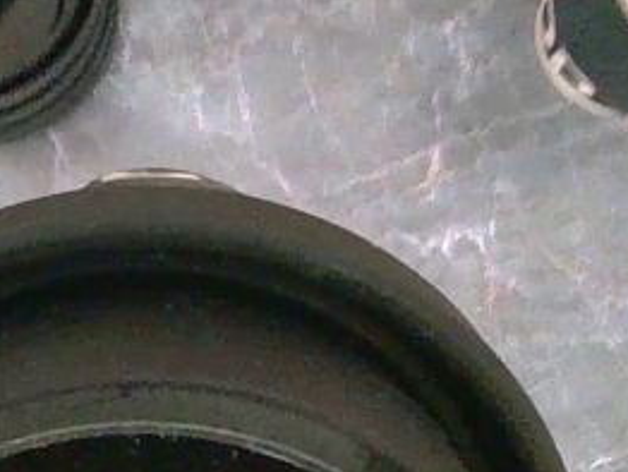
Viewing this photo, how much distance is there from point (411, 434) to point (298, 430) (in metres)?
0.013

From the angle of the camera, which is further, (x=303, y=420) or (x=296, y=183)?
(x=296, y=183)

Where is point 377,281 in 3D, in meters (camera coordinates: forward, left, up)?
(0.085, -0.005, -0.004)

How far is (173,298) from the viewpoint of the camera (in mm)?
79

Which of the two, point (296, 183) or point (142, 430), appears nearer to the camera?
point (142, 430)

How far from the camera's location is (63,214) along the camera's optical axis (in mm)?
79

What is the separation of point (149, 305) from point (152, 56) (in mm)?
273

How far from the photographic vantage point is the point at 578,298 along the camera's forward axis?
34.5 centimetres

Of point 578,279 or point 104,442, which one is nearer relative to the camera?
point 104,442

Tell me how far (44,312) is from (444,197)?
0.275 meters

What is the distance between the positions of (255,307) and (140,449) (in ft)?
0.059

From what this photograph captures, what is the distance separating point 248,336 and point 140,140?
0.269 meters

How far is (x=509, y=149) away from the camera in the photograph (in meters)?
0.345

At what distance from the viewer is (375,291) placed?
0.277 ft

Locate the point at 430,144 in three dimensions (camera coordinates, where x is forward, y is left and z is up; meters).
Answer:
(0.343, -0.040, 0.032)

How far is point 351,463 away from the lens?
7.0 cm

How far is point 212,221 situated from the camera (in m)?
0.081

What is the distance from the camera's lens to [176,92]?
1.107ft

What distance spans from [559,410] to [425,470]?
0.930ft

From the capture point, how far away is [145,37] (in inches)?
13.28

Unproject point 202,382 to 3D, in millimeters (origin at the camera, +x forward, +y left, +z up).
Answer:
(68, 8, -11)
